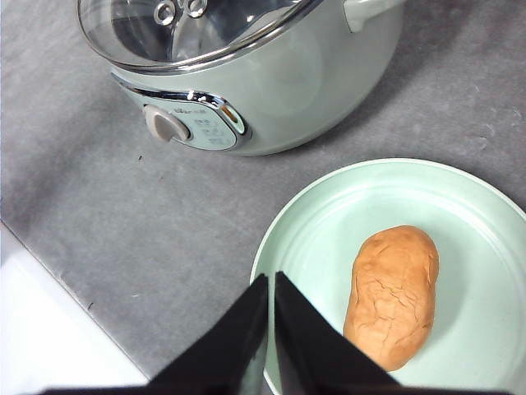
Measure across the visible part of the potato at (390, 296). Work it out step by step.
Physical size ≈ 4.7 cm
Edge pixels: (351, 291), (434, 303)
Size in pixels = √((434 − 351)² + (303 − 291)²) = 84 px
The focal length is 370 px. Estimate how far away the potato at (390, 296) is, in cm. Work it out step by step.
Distance = focal length × physical size / size in pixels = 370 × 4.7 / 84 = 20.7 cm
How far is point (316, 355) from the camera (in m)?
0.08
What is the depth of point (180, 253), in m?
0.34
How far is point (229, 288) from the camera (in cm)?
31.5
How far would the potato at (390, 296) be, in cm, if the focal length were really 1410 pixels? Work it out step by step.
Distance = focal length × physical size / size in pixels = 1410 × 4.7 / 84 = 78.9 cm
